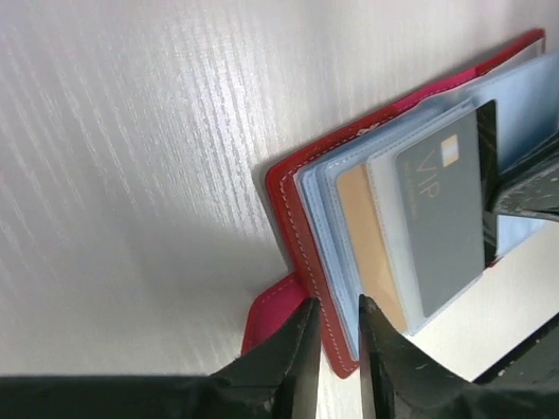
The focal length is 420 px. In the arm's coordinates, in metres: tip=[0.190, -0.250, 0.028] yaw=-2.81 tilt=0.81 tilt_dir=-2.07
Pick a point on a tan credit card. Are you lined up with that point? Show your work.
Tan credit card: at (355, 193)
Going straight down, the gripper lands at: (328, 301)
Offset right in the image: about 0.011 m
Offset up in the image: about 0.040 m
Image right, in the arm's axes = (cos(yaw), sin(yaw)) = (cos(-2.81), sin(-2.81)) = (-0.946, -0.326)
Image up, in the arm's axes = (-sin(yaw), cos(yaw)) = (0.326, -0.946)
Move = offset right * image right + offset up * image up = 0.011 * (-0.946, -0.326) + 0.040 * (0.326, -0.946) = (0.003, -0.041) m
Target = tip + move = (0.190, -0.250) + (0.003, -0.041) = (0.193, -0.291) m
Length of the move = sqrt(0.003^2 + (-0.041)^2) = 0.041 m
Lined up (within 0.02 m)? 0.041 >= 0.02, so no
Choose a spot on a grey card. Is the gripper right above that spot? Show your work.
Grey card: at (437, 168)
Going straight down, the gripper lands at: (328, 301)
Offset right in the image: about 0.050 m
Offset up in the image: about 0.044 m
Image right, in the arm's axes = (cos(yaw), sin(yaw)) = (cos(-2.81), sin(-2.81)) = (-0.946, -0.326)
Image up, in the arm's axes = (-sin(yaw), cos(yaw)) = (0.326, -0.946)
Move = offset right * image right + offset up * image up = 0.050 * (-0.946, -0.326) + 0.044 * (0.326, -0.946) = (-0.033, -0.058) m
Target = tip + move = (0.190, -0.250) + (-0.033, -0.058) = (0.157, -0.308) m
Length of the move = sqrt((-0.033)^2 + (-0.058)^2) = 0.067 m
Lined up (within 0.02 m)? 0.067 >= 0.02, so no
